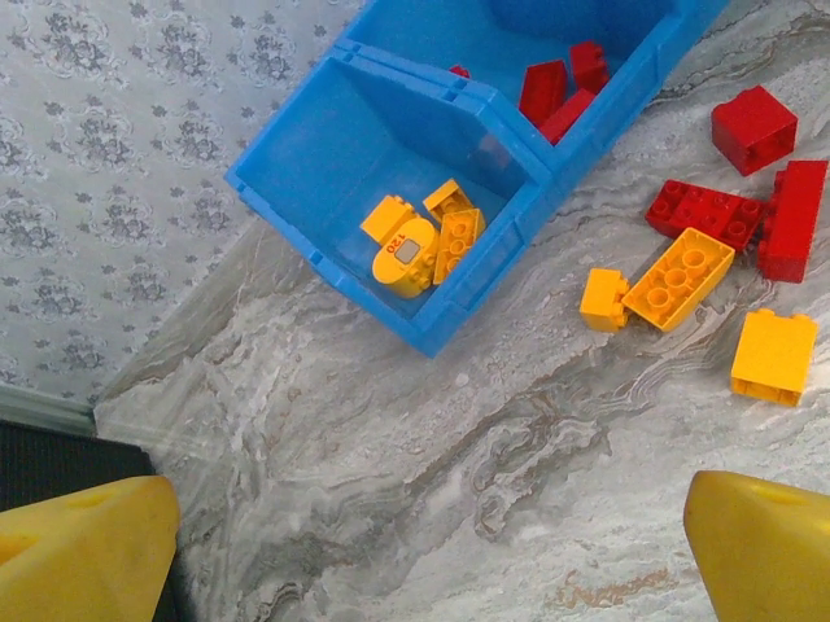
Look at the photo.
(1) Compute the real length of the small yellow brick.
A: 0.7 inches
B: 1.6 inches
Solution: B: 1.6 inches
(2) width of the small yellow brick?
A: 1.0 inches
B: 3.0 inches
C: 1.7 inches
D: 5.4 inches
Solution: A: 1.0 inches
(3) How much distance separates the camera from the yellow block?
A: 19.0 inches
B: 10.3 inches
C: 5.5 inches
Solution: B: 10.3 inches
